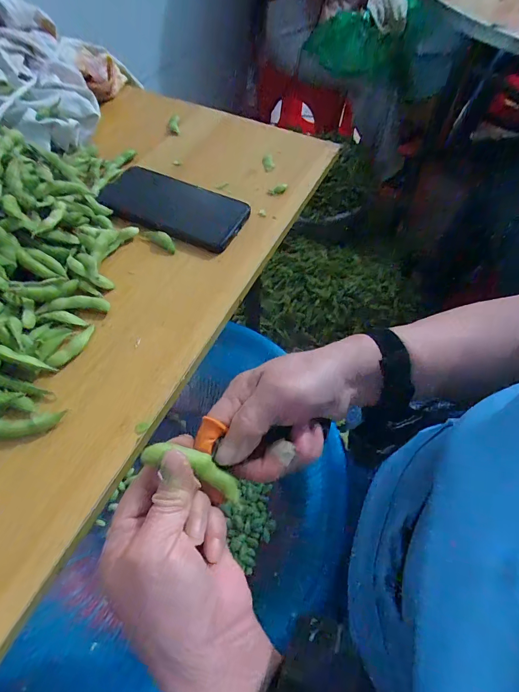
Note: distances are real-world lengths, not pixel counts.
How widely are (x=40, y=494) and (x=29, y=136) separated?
1.355 ft

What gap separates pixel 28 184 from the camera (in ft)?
1.090

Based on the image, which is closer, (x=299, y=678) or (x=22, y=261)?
(x=299, y=678)

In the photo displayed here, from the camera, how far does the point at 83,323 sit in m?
0.317

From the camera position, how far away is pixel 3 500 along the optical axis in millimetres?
244

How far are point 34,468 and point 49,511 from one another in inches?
1.30

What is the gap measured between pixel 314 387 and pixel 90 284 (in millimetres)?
238

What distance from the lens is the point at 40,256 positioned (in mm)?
326

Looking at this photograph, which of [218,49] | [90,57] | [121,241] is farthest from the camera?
[90,57]

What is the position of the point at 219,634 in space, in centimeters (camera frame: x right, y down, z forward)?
(-2.0, 14.2, 17.3)

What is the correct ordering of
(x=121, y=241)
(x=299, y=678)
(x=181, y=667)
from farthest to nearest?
(x=121, y=241)
(x=299, y=678)
(x=181, y=667)

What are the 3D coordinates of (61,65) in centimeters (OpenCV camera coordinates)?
(-26.6, -37.7, 47.0)

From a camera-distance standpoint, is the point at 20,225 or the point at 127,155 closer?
the point at 20,225

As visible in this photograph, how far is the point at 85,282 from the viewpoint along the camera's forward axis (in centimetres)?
33.4

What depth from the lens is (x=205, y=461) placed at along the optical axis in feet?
0.727

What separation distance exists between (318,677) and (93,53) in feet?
2.426

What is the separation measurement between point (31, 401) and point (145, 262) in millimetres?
164

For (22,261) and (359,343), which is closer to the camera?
(359,343)

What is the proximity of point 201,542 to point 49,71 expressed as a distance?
1.942 feet

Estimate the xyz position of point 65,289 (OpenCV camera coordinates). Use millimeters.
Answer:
(-179, -52, 322)

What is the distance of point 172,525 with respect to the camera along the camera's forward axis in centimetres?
18.9

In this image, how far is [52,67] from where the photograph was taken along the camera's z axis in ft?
1.525

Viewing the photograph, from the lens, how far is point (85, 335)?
31.3cm
